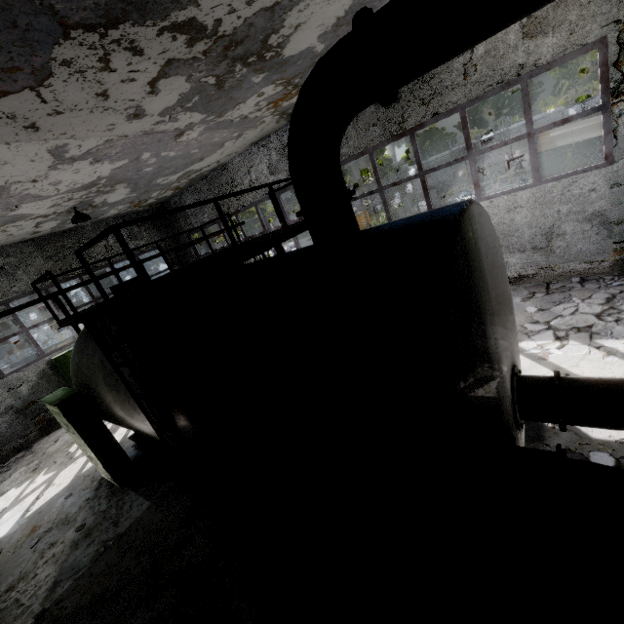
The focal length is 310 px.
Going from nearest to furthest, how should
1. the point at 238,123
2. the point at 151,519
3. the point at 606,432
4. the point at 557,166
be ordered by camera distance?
the point at 606,432
the point at 151,519
the point at 238,123
the point at 557,166

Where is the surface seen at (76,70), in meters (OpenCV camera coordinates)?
(-3.13, -3.21, 4.14)

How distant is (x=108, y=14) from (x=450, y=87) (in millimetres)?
7554

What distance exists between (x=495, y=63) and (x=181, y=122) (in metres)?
7.33

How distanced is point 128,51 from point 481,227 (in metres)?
5.06

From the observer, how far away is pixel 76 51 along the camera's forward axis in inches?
150

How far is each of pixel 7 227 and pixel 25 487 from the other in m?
7.73

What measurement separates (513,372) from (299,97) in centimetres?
409

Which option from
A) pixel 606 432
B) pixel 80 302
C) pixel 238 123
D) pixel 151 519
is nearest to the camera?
pixel 606 432

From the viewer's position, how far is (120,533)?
19.4 feet

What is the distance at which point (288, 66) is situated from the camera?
6.47 m

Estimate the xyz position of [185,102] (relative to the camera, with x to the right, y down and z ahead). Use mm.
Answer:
(-2529, -4189, 6250)

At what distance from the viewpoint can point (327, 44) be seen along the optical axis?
618 centimetres

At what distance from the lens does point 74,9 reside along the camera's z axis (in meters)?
3.25

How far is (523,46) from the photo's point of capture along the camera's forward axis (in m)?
6.84

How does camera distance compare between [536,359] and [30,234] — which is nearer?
[536,359]

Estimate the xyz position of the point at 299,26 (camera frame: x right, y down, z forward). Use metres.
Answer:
(-0.20, -4.76, 5.21)

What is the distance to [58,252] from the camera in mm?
12844

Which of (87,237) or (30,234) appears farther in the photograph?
(87,237)

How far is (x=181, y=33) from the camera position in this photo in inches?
167

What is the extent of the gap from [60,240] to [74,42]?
39.3ft

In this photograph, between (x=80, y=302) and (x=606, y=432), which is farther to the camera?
(x=80, y=302)

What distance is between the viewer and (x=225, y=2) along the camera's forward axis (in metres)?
4.00
